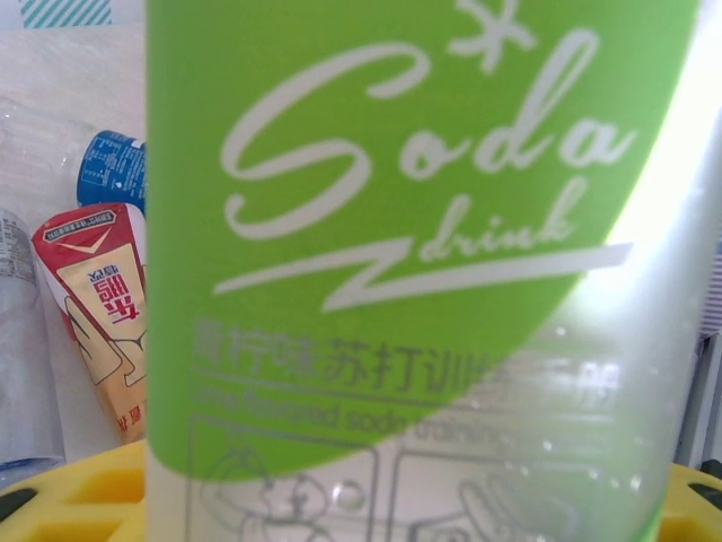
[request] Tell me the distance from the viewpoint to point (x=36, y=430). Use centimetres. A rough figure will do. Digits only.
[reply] 21
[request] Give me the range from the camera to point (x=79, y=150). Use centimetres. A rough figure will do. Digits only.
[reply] 29
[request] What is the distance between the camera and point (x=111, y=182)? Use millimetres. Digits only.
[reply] 291
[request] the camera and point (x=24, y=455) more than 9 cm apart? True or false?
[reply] True.
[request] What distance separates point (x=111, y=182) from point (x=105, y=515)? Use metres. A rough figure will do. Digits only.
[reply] 0.28
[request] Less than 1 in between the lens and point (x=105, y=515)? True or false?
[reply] False.
